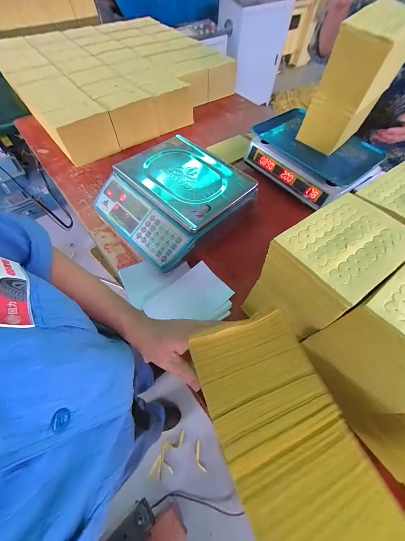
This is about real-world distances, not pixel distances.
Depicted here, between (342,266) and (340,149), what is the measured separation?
56.6cm

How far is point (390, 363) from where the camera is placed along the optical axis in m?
0.243

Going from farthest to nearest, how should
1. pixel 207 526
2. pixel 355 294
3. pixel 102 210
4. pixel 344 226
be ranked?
pixel 207 526
pixel 102 210
pixel 344 226
pixel 355 294

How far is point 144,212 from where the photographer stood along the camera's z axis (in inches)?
19.90

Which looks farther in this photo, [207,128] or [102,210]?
[207,128]

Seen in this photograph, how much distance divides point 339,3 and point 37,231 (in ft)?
2.947

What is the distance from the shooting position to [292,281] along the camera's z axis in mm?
304

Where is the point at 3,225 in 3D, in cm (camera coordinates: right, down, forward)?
(-23.3, -5.3, 25.0)

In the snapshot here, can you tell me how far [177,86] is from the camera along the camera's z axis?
2.527ft

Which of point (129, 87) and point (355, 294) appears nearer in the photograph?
point (355, 294)

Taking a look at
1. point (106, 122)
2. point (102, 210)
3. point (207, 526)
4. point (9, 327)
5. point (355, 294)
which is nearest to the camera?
point (9, 327)

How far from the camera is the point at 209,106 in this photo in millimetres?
963

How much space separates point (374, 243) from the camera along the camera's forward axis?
27.5 cm

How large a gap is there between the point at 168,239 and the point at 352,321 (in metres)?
0.359

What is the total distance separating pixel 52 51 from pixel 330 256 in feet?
4.051

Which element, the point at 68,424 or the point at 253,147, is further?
the point at 253,147

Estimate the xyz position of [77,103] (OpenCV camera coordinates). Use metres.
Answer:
(-0.396, -0.526, 0.672)

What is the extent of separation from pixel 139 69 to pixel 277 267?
896 millimetres

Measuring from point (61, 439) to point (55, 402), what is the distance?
2.7 cm

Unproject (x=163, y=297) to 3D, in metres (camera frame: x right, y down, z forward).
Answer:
(-0.085, 0.058, 0.465)

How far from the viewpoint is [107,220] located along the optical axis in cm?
54.8

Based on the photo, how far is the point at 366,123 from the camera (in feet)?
2.545

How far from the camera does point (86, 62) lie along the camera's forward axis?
2.731ft
